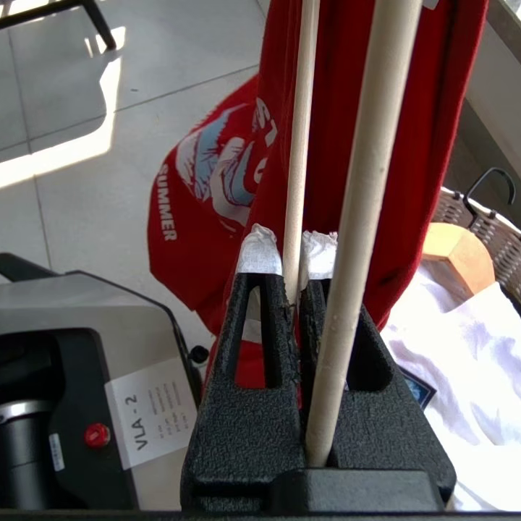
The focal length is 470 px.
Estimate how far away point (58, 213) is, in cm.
96.2
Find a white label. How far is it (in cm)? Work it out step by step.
Position in the image: (150, 402)
Opposite edges: (138, 370), (164, 454)
Size in the image = √((164 − 138)² + (454 − 370)²) = 88 px
Real size ≈ 10.1 cm
Depth = focal length × real size / size in the image = 470 × 10.1 / 88 = 53.9 cm
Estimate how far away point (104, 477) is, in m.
0.531
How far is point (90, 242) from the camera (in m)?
0.928
